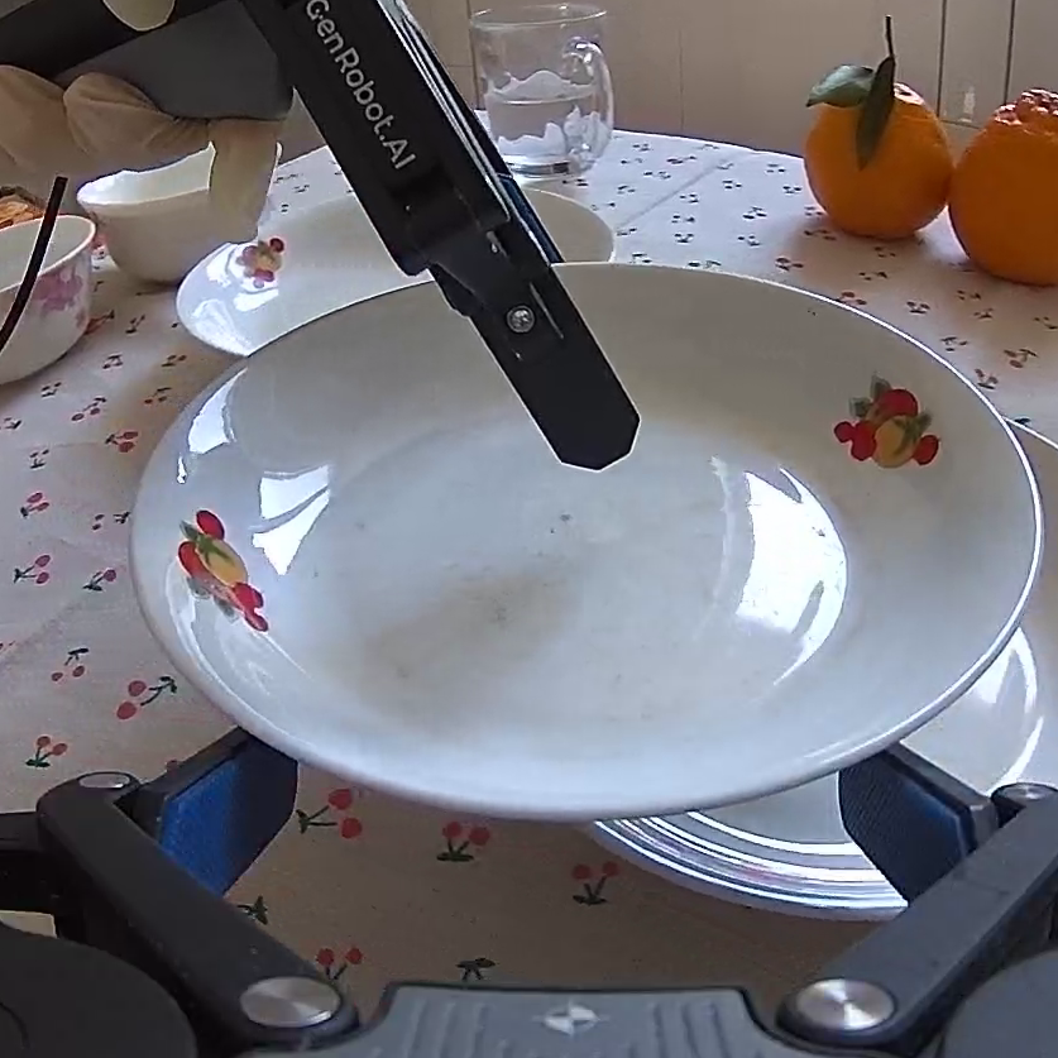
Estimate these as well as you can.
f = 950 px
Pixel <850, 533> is 6.3 cm above the table.
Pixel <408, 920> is 0.0 cm above the table.
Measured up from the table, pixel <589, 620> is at 5.9 cm.
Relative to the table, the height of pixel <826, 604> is 6.1 cm.
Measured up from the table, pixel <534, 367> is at 9.9 cm.
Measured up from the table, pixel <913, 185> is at 3.5 cm.
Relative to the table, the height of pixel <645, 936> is 0.0 cm.
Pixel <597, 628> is 5.9 cm above the table.
